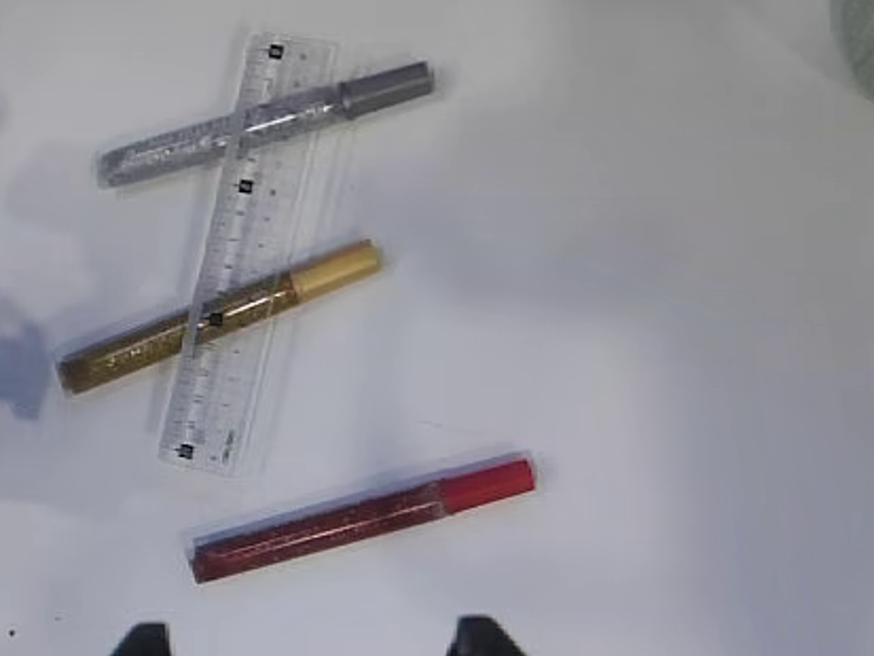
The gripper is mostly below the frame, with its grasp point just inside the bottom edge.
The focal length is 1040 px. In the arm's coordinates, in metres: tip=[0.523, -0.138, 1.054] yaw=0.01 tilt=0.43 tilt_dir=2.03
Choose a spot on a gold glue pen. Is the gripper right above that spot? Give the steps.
Gold glue pen: pixel (214, 316)
Spot straight below the gripper: (432, 471)
Offset right in the picture: about -0.080 m
Offset up in the picture: about 0.058 m
Picture right, in the arm's axes = (cos(yaw), sin(yaw)) = (cos(0.01), sin(0.01)) = (1.000, 0.010)
Picture up, in the arm's axes = (-sin(yaw), cos(yaw)) = (-0.010, 1.000)
Move = offset right * picture right + offset up * picture up = -0.080 * (1.000, 0.010) + 0.058 * (-0.010, 1.000) = (-0.081, 0.057) m
New position = tip + move = (0.523, -0.138) + (-0.081, 0.057) = (0.442, -0.081) m
Distance to move = sqrt((-0.081)^2 + 0.057^2) = 0.099 m
Lined up (within 0.02 m)? 0.099 >= 0.02, so no
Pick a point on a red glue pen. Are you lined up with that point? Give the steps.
Red glue pen: pixel (362, 515)
Spot straight below the gripper: (432, 471)
Offset right in the picture: about -0.024 m
Offset up in the picture: about -0.016 m
Picture right, in the arm's axes = (cos(yaw), sin(yaw)) = (cos(0.01), sin(0.01)) = (1.000, 0.010)
Picture up, in the arm's axes = (-sin(yaw), cos(yaw)) = (-0.010, 1.000)
Move = offset right * picture right + offset up * picture up = -0.024 * (1.000, 0.010) + (-0.016) * (-0.010, 1.000) = (-0.024, -0.016) m
New position = tip + move = (0.523, -0.138) + (-0.024, -0.016) = (0.499, -0.154) m
Distance to move = sqrt((-0.024)^2 + (-0.016)^2) = 0.029 m
Lined up (within 0.02 m)? 0.029 >= 0.02, so no
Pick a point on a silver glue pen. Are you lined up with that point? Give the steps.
Silver glue pen: pixel (269, 119)
Spot straight below the gripper: (432, 471)
Offset right in the picture: about -0.060 m
Offset up in the picture: about 0.131 m
Picture right, in the arm's axes = (cos(yaw), sin(yaw)) = (cos(0.01), sin(0.01)) = (1.000, 0.010)
Picture up, in the arm's axes = (-sin(yaw), cos(yaw)) = (-0.010, 1.000)
Move = offset right * picture right + offset up * picture up = -0.060 * (1.000, 0.010) + 0.131 * (-0.010, 1.000) = (-0.061, 0.130) m
New position = tip + move = (0.523, -0.138) + (-0.061, 0.130) = (0.462, -0.008) m
Distance to move = sqrt((-0.061)^2 + 0.130^2) = 0.144 m
Lined up (within 0.02 m)? 0.144 >= 0.02, so no
